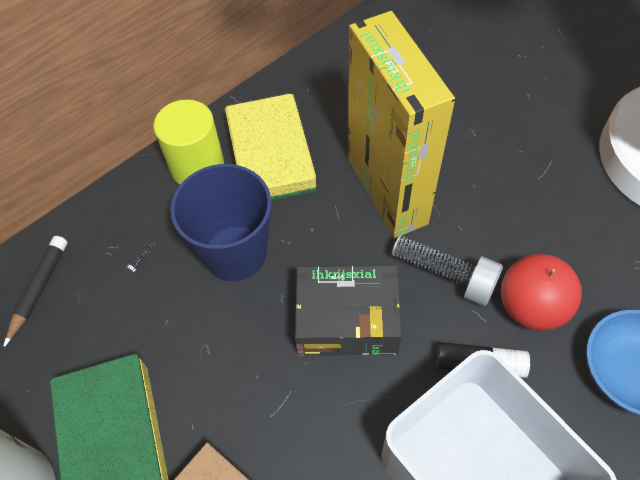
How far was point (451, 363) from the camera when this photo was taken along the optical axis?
524 mm

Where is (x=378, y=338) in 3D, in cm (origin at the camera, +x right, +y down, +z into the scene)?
(4.5, 7.6, 51.5)

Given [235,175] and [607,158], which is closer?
[235,175]

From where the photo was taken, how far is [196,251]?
53.3cm

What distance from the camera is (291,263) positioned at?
0.592 m

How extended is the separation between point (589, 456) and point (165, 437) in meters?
0.309

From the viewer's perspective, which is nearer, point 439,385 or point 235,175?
point 439,385

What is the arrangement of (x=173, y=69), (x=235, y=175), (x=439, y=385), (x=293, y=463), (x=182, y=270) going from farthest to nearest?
(x=173, y=69)
(x=182, y=270)
(x=235, y=175)
(x=293, y=463)
(x=439, y=385)

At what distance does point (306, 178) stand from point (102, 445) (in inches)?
11.04

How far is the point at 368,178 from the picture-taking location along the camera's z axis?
60.3 centimetres

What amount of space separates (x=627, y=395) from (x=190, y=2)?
2.370 ft

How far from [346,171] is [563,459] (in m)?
0.313

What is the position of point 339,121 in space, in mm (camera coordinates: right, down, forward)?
(20, -119, 670)

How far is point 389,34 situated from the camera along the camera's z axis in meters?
0.492

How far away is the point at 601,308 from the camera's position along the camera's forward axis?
562mm

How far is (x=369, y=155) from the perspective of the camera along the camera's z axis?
57.4cm

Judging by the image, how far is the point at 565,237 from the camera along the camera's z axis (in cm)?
59.6
